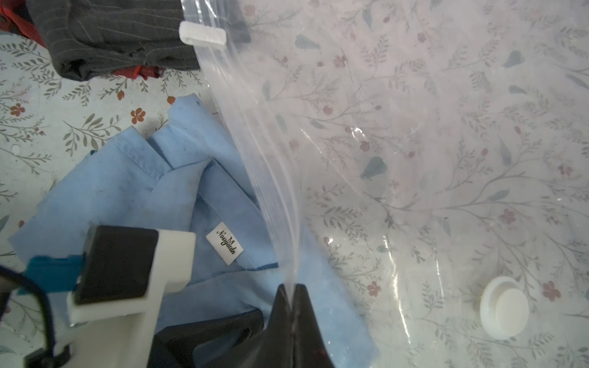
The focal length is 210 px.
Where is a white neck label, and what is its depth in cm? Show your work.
Location: (225, 247)
Opposite edges: (213, 228), (236, 257)
Size in pixels = √((236 − 213)² + (257 − 228)²) = 37 px
Physical size ≈ 3.0 cm
Depth = focal length × physical size / size in pixels = 210 × 3.0 / 37 = 17.0 cm
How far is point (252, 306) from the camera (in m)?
0.163
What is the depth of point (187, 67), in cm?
22.6
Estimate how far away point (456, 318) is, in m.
0.204
